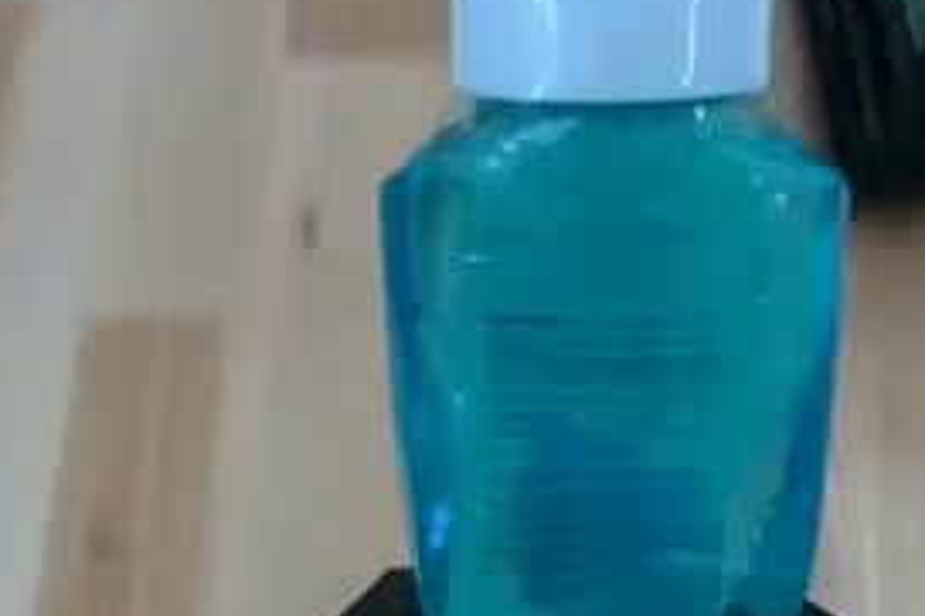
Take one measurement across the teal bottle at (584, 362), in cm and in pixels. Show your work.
Actual size ~ 3.4 cm
Edges: (389, 362), (838, 362)
Size in the image = 838 - 389 = 449 px
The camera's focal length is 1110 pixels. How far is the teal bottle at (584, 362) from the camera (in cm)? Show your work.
Depth = focal length * actual size / size in the image = 1110 * 3.4 / 449 = 8.4 cm
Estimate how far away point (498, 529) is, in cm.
8.4
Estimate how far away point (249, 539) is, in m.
0.262
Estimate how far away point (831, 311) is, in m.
0.082
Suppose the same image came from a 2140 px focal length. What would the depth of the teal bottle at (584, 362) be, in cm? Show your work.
Depth = focal length * actual size / size in the image = 2140 * 3.4 / 449 = 16.2 cm
